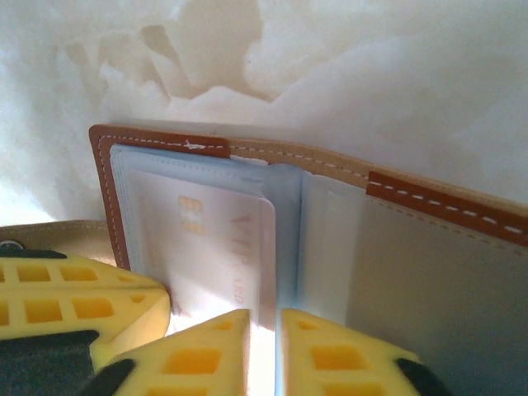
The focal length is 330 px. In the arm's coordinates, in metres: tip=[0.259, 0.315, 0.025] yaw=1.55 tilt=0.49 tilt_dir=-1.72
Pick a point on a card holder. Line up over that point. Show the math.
Card holder: at (413, 260)
Going straight down, the gripper lands at: (268, 321)
Gap right in the image: about 0.034 m
Gap up in the image: about 0.031 m
Image right, in the arm's axes = (cos(yaw), sin(yaw)) = (cos(1.55), sin(1.55)) = (0.021, 1.000)
Image up, in the arm's axes = (-sin(yaw), cos(yaw)) = (-1.000, 0.021)
Move = gap right * image right + gap up * image up = 0.034 * (0.021, 1.000) + 0.031 * (-1.000, 0.021) = (-0.030, 0.035) m
New position = tip + move = (0.259, 0.315) + (-0.030, 0.035) = (0.229, 0.350) m
Length of the move = sqrt((-0.030)^2 + 0.035^2) = 0.046 m
Lined up before the move (within 0.02 m)? 0.046 >= 0.02, so no
